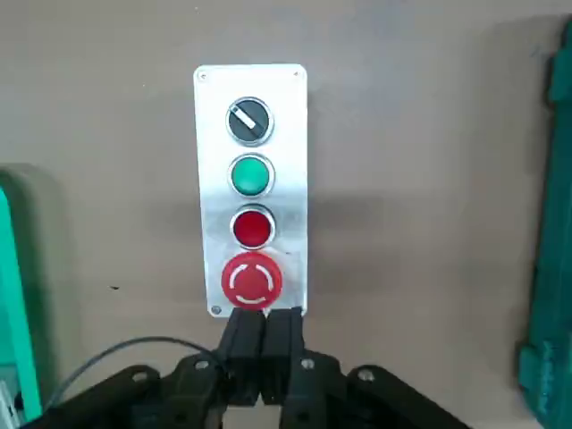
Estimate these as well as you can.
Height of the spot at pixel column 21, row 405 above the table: 1.6 centimetres
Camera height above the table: 29.2 centimetres
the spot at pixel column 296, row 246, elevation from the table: 6.9 centimetres
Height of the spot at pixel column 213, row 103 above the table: 6.9 centimetres
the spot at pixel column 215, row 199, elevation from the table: 7.1 centimetres
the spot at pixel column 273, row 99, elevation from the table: 6.9 centimetres
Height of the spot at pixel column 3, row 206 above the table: 2.7 centimetres
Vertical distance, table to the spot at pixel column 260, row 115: 7.7 centimetres
